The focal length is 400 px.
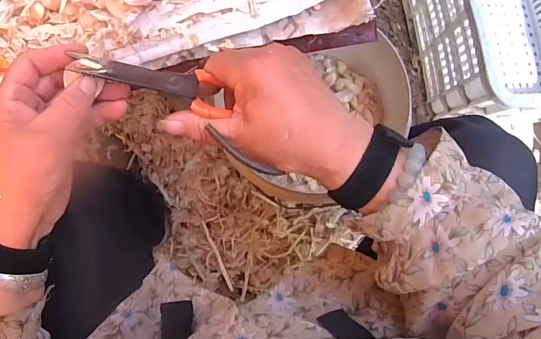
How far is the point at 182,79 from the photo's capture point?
0.263 meters

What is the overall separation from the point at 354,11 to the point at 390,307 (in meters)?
0.249

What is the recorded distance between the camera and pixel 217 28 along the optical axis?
342mm

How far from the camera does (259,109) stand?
254mm

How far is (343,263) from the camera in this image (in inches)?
15.07

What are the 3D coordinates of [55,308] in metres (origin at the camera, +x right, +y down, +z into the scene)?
(-0.179, 0.123, 0.295)

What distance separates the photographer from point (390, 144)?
0.265m

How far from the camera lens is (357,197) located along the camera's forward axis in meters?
0.265

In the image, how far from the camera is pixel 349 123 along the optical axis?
274mm

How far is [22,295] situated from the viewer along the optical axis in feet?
0.700

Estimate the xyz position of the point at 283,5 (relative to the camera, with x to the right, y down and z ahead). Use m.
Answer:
(0.017, -0.144, 0.337)

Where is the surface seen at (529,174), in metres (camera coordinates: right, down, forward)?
(0.227, 0.005, 0.292)

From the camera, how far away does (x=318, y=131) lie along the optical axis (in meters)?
0.259

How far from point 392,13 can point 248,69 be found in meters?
0.647
